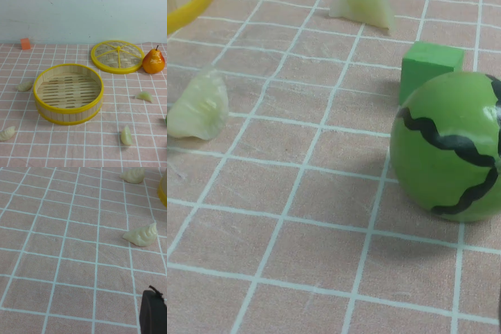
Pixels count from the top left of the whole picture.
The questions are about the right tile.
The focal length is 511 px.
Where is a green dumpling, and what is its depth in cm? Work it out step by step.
Position in the image: (199, 108)
Edge pixels: (181, 94), (224, 126)
Span in the image = √((224 − 181)² + (126 − 94)²) = 54 px
Physical span ≈ 3.3 cm
Distance from the camera = focal length × physical span ÷ span in the image = 511 × 3.3 ÷ 54 = 31.2 cm
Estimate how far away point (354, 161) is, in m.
0.313
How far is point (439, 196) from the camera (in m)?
0.247
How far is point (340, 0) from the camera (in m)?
0.444
